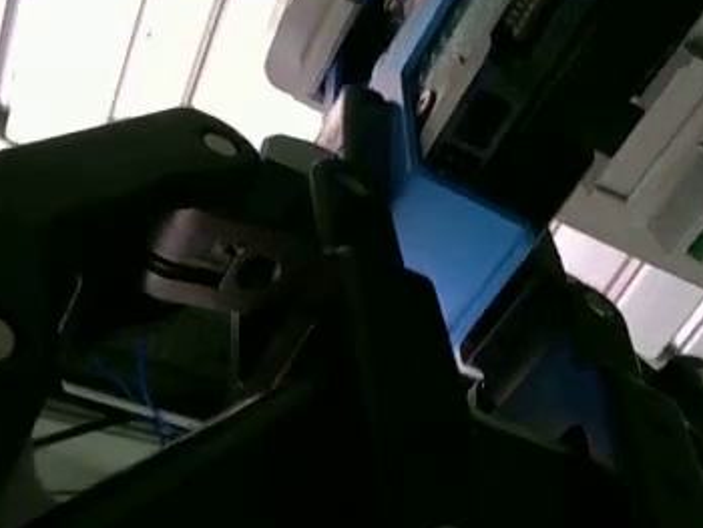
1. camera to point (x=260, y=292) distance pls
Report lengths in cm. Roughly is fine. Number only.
11
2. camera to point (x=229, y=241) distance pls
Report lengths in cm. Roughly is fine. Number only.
10
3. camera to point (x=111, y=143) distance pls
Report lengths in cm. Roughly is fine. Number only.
10
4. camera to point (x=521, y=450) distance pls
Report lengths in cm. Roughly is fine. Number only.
9
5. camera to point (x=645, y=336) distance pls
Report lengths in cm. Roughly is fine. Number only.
33
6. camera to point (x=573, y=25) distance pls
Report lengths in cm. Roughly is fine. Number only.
10
